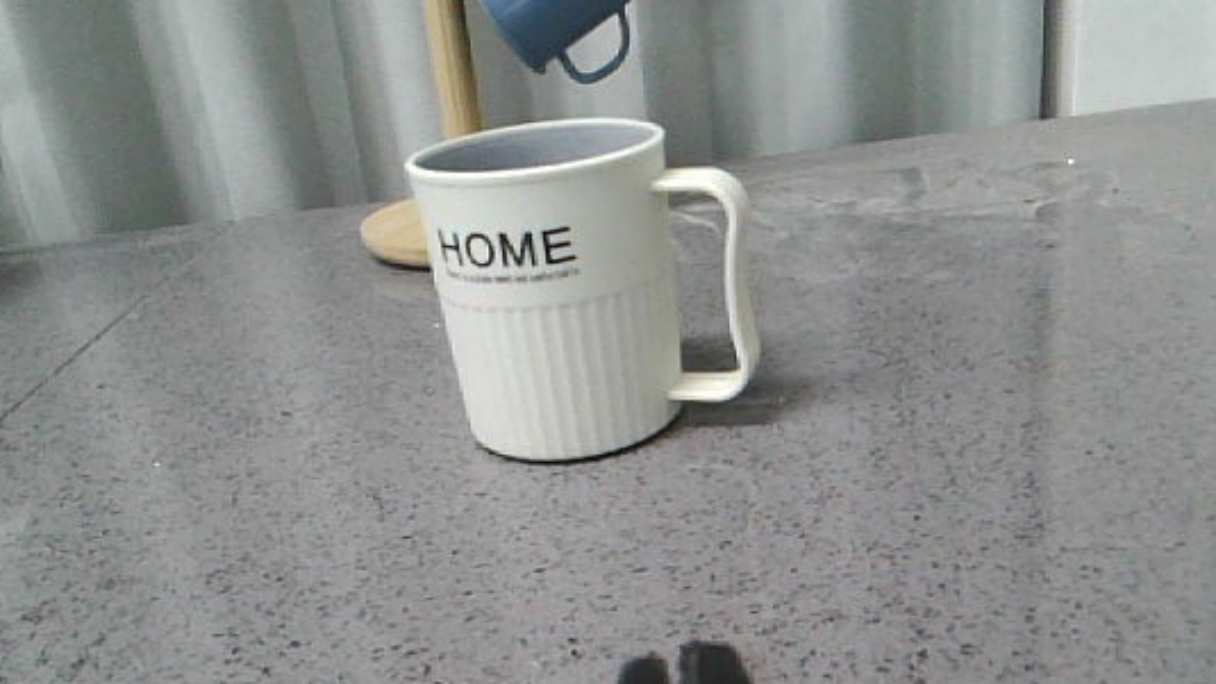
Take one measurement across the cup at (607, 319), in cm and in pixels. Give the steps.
Real size ≈ 11.8 cm
Edge pixels: (561, 122), (637, 442)
Size in the image = √((637 - 561)² + (442 - 122)²) = 329 px
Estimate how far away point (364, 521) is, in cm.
34.4
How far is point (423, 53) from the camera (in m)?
0.73
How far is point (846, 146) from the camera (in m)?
0.80
